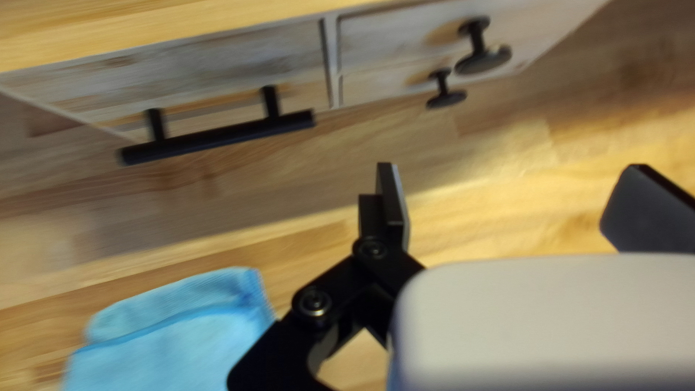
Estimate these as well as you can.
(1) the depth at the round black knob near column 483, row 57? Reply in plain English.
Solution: The estimated depth of the round black knob near column 483, row 57 from the camera is 22.6 cm.
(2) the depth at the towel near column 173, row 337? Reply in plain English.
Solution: The estimated depth of the towel near column 173, row 337 from the camera is 27.4 cm.
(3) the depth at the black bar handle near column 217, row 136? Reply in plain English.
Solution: The estimated depth of the black bar handle near column 217, row 136 from the camera is 24.3 cm.
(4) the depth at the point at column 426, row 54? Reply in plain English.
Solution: The estimated depth of the point at column 426, row 54 from the camera is 25.1 cm.
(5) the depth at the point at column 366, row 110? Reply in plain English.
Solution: The estimated depth of the point at column 366, row 110 from the camera is 33.5 cm.
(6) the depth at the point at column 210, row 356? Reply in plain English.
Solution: The estimated depth of the point at column 210, row 356 from the camera is 27.1 cm.
